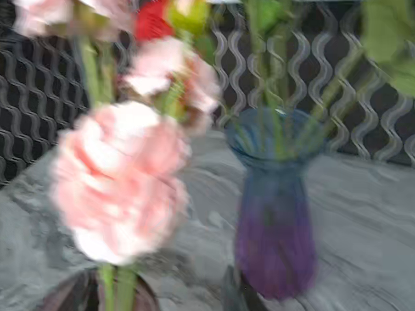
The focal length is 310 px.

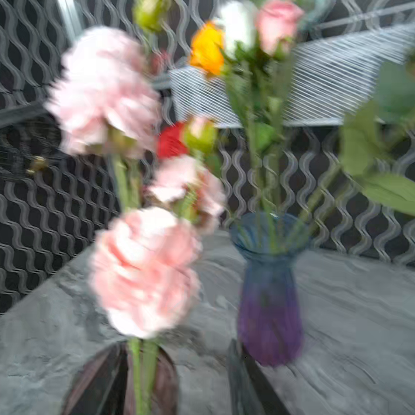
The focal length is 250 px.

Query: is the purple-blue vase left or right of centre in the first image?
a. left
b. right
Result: b.
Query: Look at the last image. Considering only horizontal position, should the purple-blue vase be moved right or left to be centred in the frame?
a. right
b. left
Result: b.
